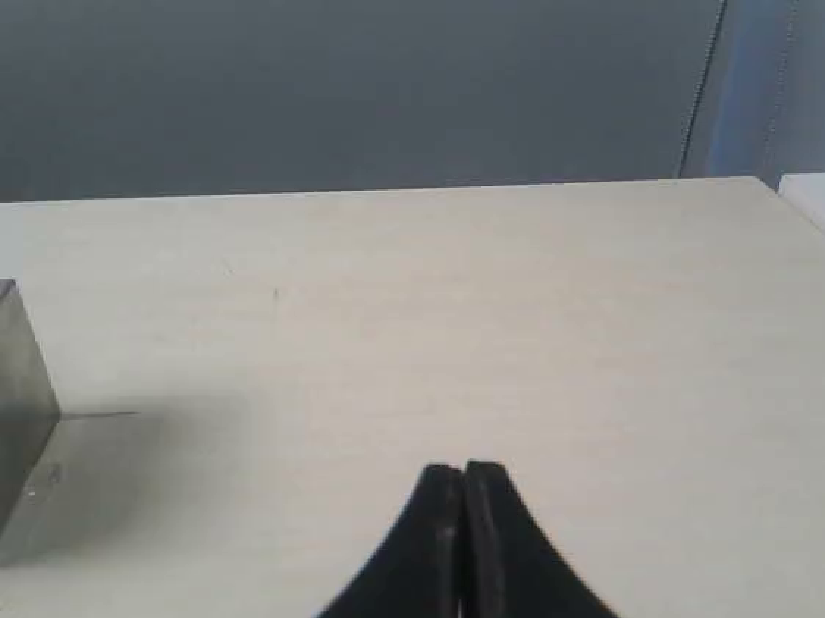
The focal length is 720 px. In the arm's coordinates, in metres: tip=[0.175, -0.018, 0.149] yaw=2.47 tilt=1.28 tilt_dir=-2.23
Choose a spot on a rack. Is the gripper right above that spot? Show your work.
Rack: at (22, 432)
Where the gripper would land: below the picture
Offset right in the picture ~ -0.216 m
Offset up in the picture ~ 0.173 m
Picture right, in the arm's axes = (cos(yaw), sin(yaw)) = (cos(2.47), sin(2.47)) = (-0.783, 0.622)
Picture up, in the arm's axes = (-sin(yaw), cos(yaw)) = (-0.622, -0.783)
Move = offset right * picture right + offset up * picture up = -0.216 * (-0.783, 0.622) + 0.173 * (-0.622, -0.783) = (0.062, -0.270) m
Goal = tip + move = (0.175, -0.018) + (0.062, -0.270) = (0.237, -0.288) m
Length of the move = sqrt(0.062**2 + (-0.270)**2) = 0.277 m
Lined up (within 0.02 m)? 0.277 >= 0.02, so no
